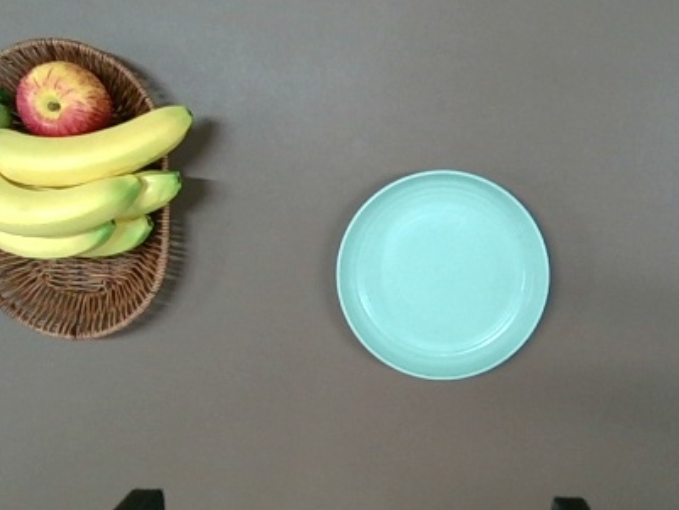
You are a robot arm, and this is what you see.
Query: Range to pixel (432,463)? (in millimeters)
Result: ~661 millimetres
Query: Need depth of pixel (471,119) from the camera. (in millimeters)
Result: ~608 millimetres
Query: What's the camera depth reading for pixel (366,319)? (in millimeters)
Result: ~636 millimetres
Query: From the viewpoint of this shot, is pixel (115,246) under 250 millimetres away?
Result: no
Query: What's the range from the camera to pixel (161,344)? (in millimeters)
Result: ~686 millimetres
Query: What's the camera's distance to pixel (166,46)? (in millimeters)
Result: ~641 millimetres
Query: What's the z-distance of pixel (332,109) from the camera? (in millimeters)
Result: ~627 millimetres
